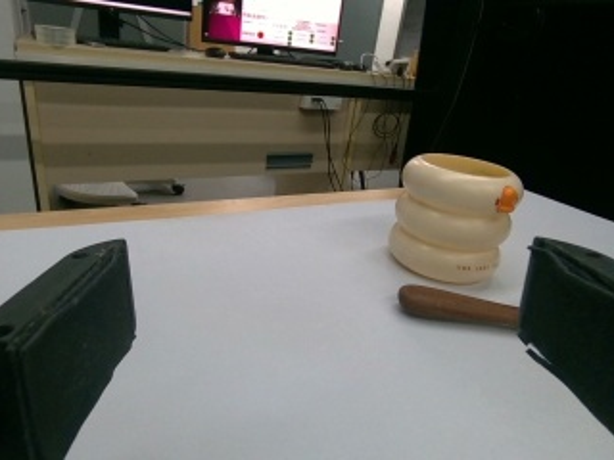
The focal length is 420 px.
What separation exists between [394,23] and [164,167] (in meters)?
1.872

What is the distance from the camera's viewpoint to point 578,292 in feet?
0.257

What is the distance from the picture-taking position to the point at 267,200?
56.6 cm

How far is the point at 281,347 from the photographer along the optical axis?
26.5 cm

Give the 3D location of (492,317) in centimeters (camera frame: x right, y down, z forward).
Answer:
(13.6, 6.5, 31.6)

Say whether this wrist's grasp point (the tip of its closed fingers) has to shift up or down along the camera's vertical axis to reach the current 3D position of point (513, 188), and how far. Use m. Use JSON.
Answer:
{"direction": "up", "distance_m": 0.040}

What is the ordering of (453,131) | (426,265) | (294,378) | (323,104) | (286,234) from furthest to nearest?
(323,104) → (453,131) → (286,234) → (426,265) → (294,378)

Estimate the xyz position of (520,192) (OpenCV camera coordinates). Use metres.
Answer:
(0.174, -0.031, 0.351)

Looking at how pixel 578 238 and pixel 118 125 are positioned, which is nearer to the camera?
pixel 578 238

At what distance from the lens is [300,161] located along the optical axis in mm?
1705

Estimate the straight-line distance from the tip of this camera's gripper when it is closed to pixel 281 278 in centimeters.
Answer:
23.8

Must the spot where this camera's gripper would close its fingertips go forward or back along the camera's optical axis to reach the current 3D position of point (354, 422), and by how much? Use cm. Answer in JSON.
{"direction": "forward", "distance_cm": 10.6}

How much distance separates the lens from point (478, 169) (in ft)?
1.307

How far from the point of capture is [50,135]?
3.960 feet

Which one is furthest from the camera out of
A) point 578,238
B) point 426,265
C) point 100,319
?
point 578,238

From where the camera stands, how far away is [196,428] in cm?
20.0

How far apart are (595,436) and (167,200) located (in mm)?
1999

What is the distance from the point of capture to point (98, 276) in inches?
2.89

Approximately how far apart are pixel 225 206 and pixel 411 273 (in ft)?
0.808

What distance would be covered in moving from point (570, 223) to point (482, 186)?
0.338 meters

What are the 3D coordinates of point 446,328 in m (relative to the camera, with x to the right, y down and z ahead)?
(0.101, 0.073, 0.312)

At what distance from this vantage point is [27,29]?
1.188m

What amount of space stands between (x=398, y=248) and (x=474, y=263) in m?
0.066

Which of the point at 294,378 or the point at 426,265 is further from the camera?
the point at 426,265

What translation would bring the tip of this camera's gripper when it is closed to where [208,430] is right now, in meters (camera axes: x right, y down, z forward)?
(-0.051, 0.092, 0.087)

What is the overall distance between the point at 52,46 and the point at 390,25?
2.091 m

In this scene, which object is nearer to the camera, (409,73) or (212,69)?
(212,69)
